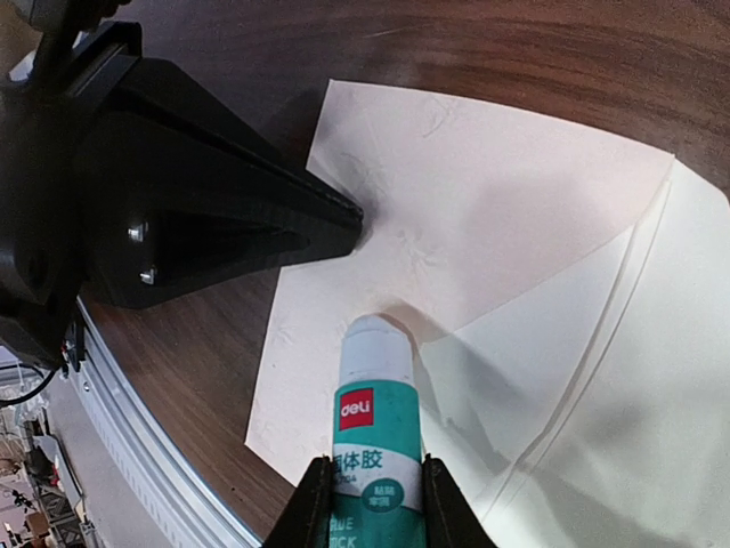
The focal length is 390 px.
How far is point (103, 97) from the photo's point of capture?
7.0cm

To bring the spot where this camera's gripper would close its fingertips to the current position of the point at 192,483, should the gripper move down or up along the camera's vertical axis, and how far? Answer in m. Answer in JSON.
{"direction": "down", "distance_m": 0.081}

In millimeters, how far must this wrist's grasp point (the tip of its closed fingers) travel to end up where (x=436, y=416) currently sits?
29

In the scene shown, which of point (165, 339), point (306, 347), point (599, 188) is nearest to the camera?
point (599, 188)

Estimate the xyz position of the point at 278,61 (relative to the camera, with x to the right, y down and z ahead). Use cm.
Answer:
(-3.8, -8.7, 14.1)

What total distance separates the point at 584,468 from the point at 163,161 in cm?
13.4

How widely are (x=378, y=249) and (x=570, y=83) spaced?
0.075m

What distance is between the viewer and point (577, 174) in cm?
8.7

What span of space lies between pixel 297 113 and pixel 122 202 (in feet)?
0.266

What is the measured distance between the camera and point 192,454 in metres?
0.200

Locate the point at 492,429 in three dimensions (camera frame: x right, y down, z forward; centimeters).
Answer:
(3.5, 4.6, 10.2)

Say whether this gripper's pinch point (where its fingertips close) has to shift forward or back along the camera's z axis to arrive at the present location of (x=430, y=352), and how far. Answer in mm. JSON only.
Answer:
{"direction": "forward", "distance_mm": 20}

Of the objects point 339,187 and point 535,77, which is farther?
point 339,187

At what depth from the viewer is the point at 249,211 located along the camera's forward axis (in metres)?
0.093

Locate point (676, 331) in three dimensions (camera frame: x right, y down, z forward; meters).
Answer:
(0.076, 0.015, 0.074)

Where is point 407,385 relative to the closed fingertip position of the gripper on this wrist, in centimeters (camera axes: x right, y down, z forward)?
(0.8, -2.5, 0.4)

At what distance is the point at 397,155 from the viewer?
115 millimetres

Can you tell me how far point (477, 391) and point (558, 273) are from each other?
0.132 ft

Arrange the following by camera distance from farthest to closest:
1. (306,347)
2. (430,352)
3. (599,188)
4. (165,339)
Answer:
(165,339), (306,347), (430,352), (599,188)

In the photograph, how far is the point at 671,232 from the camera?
7.4 cm

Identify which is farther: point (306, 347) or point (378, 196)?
point (306, 347)

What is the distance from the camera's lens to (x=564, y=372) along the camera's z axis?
0.299 feet

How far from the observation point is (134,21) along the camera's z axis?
0.768 ft

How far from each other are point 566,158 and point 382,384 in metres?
0.074

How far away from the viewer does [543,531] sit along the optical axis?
9.3cm

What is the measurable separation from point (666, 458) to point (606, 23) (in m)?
0.119

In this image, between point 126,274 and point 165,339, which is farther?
point 165,339
